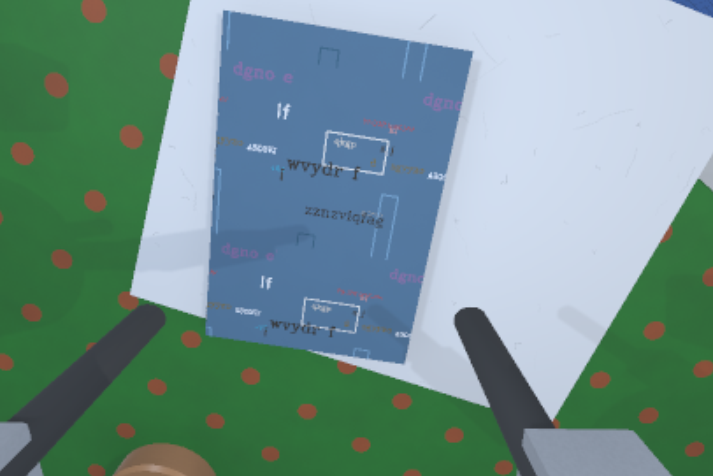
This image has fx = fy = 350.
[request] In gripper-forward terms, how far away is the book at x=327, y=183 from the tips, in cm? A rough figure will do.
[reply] 12 centimeters.
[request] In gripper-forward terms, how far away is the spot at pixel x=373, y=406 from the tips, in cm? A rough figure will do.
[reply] 13 centimeters.
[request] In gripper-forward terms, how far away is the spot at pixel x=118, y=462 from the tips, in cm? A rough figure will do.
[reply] 13 centimeters.
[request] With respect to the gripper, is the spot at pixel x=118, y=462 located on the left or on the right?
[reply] Left.
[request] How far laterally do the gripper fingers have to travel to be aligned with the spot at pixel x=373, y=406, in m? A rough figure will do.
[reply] Right: 0.03 meters.
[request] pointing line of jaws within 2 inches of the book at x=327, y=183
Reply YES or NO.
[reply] YES.
